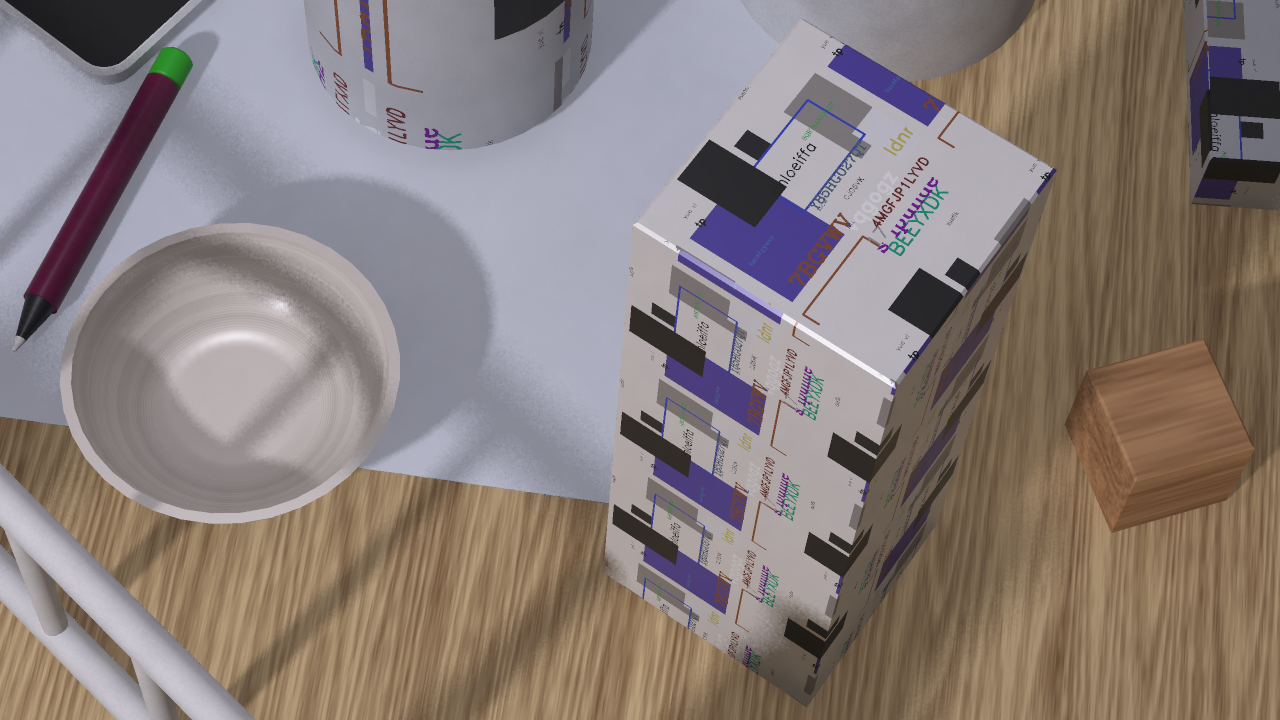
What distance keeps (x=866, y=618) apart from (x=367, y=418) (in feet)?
0.481

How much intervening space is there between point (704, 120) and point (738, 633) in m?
0.173

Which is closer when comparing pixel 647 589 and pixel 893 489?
pixel 893 489

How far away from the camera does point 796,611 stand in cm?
70.9

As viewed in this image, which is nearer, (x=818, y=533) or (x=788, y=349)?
(x=788, y=349)

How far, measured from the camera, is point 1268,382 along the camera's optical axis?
0.808 m

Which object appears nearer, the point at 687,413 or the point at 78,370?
the point at 687,413

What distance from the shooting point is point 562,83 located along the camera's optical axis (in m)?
0.823

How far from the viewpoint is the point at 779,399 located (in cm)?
62.3

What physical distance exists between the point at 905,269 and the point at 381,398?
213 millimetres

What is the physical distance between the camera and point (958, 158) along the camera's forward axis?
612 millimetres

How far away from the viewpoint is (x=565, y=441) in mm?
789

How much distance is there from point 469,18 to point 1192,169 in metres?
0.225

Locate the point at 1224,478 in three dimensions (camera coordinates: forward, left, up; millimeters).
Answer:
(773, -161, -33)

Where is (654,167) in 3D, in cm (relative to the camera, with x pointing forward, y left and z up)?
(83.2, -0.4, 5.7)

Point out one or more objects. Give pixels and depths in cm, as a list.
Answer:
- box (809, 352): 59.8 cm
- cube (1158, 435): 75.9 cm

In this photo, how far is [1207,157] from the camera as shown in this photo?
81.5 centimetres

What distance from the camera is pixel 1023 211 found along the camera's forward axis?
60.7cm
